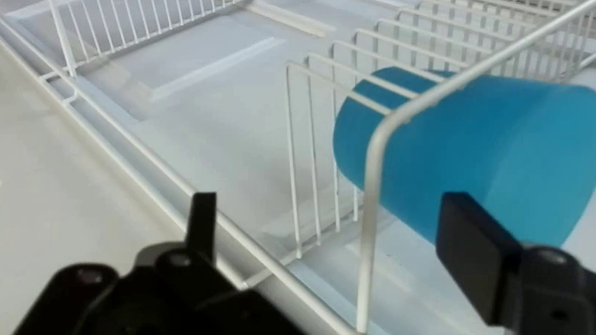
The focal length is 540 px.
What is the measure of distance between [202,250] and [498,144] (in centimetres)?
9.8

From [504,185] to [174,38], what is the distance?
0.42m

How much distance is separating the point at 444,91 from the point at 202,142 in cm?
23.2

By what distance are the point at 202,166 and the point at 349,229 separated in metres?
0.11

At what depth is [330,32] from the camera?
498mm

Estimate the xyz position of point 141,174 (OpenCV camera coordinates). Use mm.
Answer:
(-102, 4, 344)

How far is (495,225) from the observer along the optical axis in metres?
0.14

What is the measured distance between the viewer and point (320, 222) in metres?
0.31

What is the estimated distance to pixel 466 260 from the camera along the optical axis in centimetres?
15.3

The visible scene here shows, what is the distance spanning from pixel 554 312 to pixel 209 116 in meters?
0.33

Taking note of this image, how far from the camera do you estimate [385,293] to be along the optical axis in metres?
0.27

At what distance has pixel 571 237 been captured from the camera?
29.7 centimetres

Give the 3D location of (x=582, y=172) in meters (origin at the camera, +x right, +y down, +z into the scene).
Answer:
(0.099, 0.002, 0.206)

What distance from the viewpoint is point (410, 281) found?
280mm

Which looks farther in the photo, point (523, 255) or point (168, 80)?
point (168, 80)

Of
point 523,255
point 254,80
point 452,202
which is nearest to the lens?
point 523,255

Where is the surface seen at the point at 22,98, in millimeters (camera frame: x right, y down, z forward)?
(-241, -60, 450)

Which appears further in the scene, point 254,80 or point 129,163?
point 254,80

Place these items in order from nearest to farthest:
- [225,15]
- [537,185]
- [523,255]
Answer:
[523,255], [537,185], [225,15]

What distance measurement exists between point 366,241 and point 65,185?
0.23m

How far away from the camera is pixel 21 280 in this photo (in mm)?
284

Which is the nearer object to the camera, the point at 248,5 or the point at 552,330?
the point at 552,330

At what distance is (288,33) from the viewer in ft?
1.66
